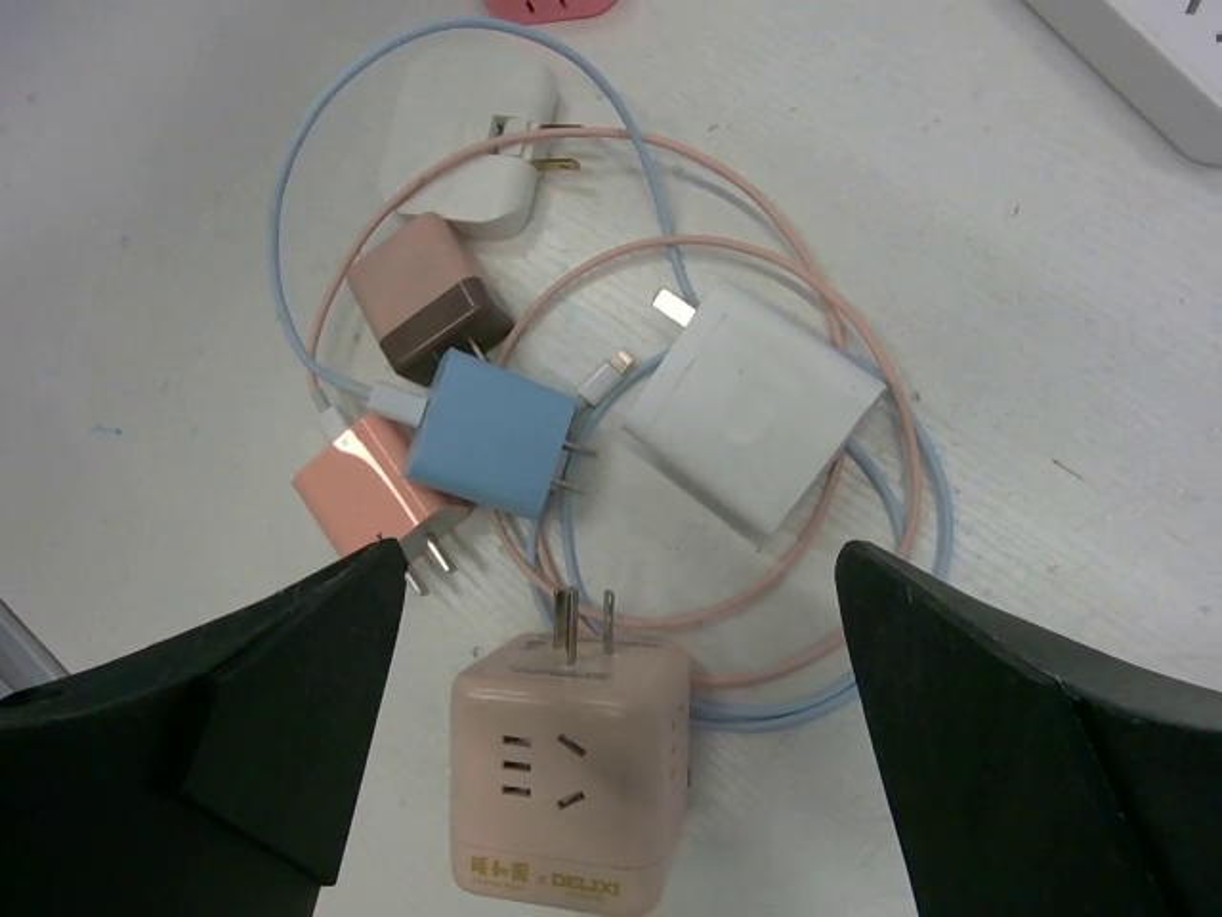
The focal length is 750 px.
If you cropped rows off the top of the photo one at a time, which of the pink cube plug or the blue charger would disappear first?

the blue charger

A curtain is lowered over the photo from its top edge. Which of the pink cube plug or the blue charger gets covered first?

the blue charger

